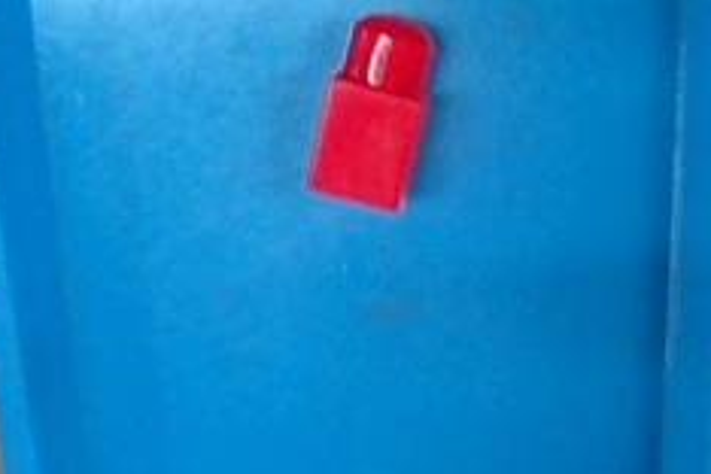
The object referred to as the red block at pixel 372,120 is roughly 5.8 centimeters long.
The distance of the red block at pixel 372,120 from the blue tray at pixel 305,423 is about 12.2 centimeters.
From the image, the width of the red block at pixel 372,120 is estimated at 3.1 centimeters.
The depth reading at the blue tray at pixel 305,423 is 43.7 centimeters.
